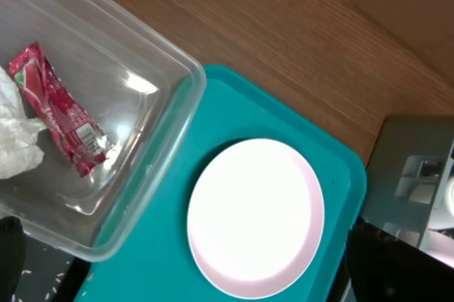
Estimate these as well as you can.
lateral correction for the red wrapper @ (79,138) ... Left by 10.4 centimeters
L/R of the round plate @ (256,205) w.r.t. gripper ... Right
wrist-cam gripper alignment to the teal serving tray @ (150,274) ... Left by 4.1 centimeters / down by 24.6 centimeters
the red wrapper @ (79,138) forward offset from the gripper tips along the approach axis ... 20.8 centimeters
